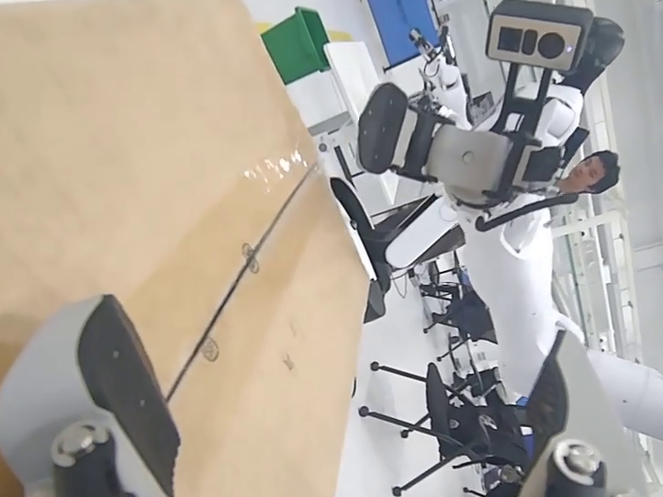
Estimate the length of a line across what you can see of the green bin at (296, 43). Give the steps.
True size ≈ 22.4 cm
Opposite edges: (287, 20), (312, 73)
Size in the image = √((312 - 287)² + (73 - 20)²) = 59 px
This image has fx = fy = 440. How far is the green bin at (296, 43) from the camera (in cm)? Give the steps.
Depth = focal length × true size / size in the image = 440 × 22.4 / 59 = 167.1 cm
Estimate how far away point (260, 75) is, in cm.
27.8
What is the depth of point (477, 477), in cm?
410.1
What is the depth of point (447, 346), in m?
4.529
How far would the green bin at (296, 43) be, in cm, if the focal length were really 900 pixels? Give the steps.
Depth = focal length × true size / size in the image = 900 × 22.4 / 59 = 341.7 cm
